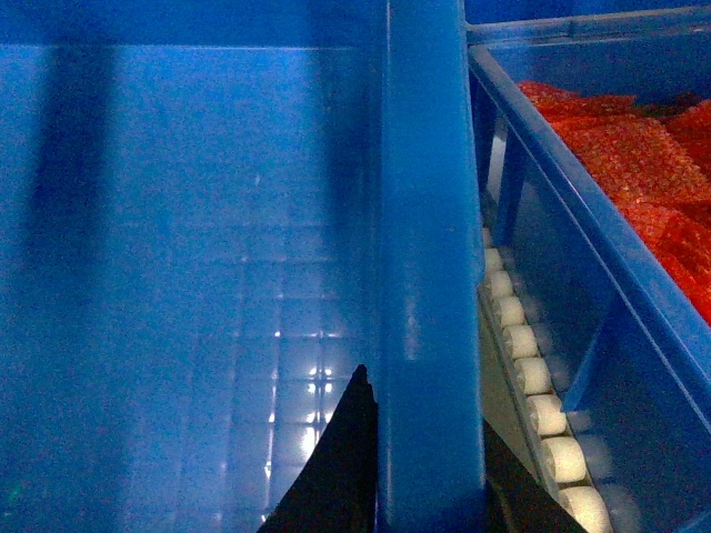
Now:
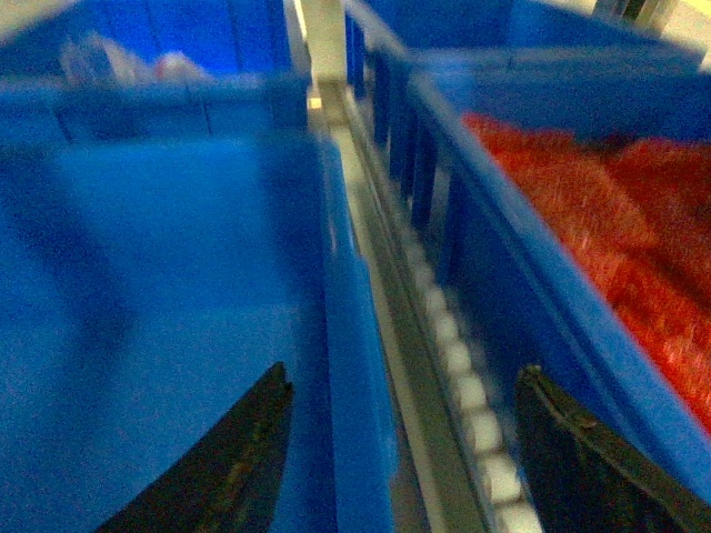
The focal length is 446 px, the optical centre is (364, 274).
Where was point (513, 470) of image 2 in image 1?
[559, 409]
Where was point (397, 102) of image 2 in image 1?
hidden
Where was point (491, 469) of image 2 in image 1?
[539, 405]
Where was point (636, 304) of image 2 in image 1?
[687, 257]
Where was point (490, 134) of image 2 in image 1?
[547, 101]
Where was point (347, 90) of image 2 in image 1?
hidden
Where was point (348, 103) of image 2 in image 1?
hidden
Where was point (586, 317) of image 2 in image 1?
[618, 250]
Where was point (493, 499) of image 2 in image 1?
[540, 430]
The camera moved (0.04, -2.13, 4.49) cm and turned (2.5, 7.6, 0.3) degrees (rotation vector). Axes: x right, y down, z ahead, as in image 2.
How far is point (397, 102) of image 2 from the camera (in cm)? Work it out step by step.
Match in image 1: hidden, so can't triangulate
Depth: about 50.6 cm
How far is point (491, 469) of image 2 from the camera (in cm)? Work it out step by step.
Match in image 1: (539, 405)
Lens distortion: small
Corrected for the turn = (539, 405) rotated by (-2.5, -7.6, -0.3) degrees = (476, 420)
Shift in y = 420 - 469 = -49 px
Pixels from centre = 420 - 274 = 146 px
Depth = (focal length * move down - pixels from centre * move ahead) / shift = (446 * (-2.13) - 146 * 4.49) / (-49) = (-949.98 - 655.54) / (-49) = -1605.52 / (-49) = 32.8 cm
